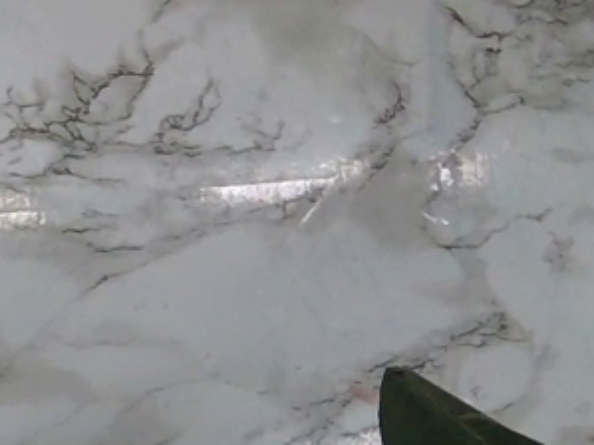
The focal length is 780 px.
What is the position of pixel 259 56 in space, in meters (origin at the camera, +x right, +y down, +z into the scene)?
(-0.016, -0.065, 0.313)

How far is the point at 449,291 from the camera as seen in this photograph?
12.95 inches

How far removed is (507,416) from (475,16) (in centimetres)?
16.7

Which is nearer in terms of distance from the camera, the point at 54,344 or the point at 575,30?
the point at 54,344

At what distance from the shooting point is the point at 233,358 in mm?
296

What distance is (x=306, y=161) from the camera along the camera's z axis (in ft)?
1.032

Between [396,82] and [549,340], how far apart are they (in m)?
0.126

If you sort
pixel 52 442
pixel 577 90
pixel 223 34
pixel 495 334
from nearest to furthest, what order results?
pixel 52 442 < pixel 223 34 < pixel 495 334 < pixel 577 90

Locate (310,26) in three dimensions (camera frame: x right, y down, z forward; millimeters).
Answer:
(5, -77, 321)

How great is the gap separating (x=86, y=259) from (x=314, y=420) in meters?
0.109

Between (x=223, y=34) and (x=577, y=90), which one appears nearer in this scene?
(x=223, y=34)

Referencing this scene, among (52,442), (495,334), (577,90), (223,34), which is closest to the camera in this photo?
(52,442)

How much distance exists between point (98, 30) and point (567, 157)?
0.204 m

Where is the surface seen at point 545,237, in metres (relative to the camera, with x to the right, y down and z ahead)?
(0.104, 0.007, 0.346)

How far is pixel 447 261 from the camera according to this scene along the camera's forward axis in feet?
1.083

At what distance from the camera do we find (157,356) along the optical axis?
287mm

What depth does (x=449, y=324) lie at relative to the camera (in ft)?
1.074

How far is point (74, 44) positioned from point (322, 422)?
17.3 centimetres

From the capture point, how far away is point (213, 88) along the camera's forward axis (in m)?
0.305

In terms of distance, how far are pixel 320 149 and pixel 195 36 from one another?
0.066 m

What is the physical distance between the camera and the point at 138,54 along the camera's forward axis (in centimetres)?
29.7

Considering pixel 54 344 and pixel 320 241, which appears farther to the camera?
pixel 320 241

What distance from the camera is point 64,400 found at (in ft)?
0.898
